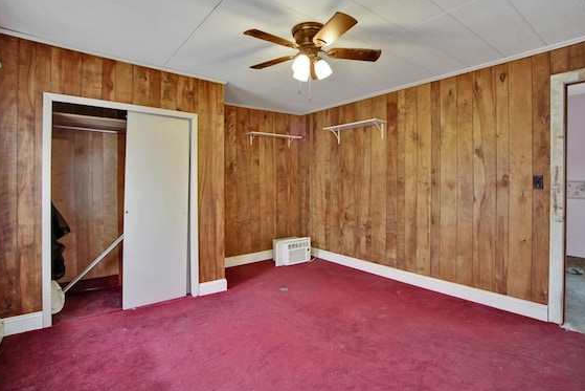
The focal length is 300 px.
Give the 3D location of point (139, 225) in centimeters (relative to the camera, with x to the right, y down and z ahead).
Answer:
(-153, 30, 296)

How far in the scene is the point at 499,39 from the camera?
7.91 ft

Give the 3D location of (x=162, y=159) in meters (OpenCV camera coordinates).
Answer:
(-1.35, -0.37, 3.06)

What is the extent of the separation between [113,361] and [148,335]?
35 centimetres

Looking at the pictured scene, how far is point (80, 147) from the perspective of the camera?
342 centimetres

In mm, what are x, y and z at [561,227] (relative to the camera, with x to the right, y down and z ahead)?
(2293, 274, 2584)

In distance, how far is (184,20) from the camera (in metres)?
2.08

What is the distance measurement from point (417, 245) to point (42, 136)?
3943 mm

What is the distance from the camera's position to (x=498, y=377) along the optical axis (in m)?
1.96

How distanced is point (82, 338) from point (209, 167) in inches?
74.7

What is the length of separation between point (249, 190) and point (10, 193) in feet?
9.17

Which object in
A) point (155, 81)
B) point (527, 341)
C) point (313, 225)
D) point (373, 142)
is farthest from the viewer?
point (313, 225)

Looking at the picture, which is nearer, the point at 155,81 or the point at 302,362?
the point at 302,362

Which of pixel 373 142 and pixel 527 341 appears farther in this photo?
pixel 373 142

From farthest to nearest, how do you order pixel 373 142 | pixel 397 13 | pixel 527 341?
1. pixel 373 142
2. pixel 527 341
3. pixel 397 13

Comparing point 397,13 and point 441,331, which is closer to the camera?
point 397,13

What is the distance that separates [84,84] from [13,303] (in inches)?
75.6

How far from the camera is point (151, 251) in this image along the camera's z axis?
3.03m

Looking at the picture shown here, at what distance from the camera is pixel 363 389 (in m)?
1.84

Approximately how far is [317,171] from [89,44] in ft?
11.1

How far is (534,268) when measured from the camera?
9.04 feet

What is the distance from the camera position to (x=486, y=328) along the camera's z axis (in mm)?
2591

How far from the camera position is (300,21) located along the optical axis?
2078 millimetres
